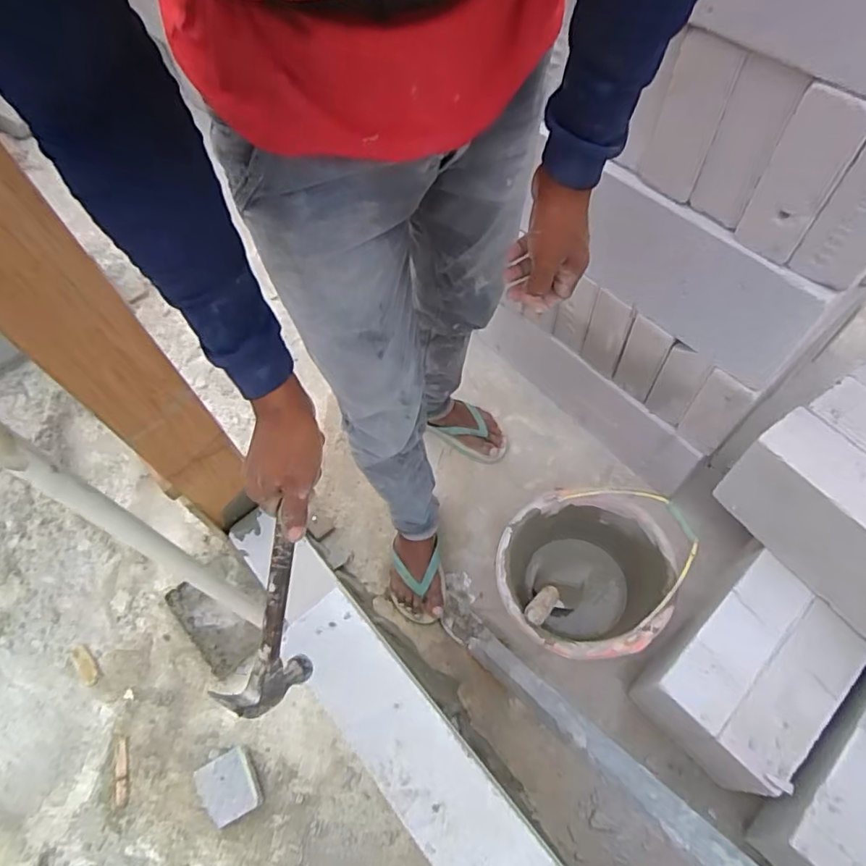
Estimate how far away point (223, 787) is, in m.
0.919
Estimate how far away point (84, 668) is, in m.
1.045
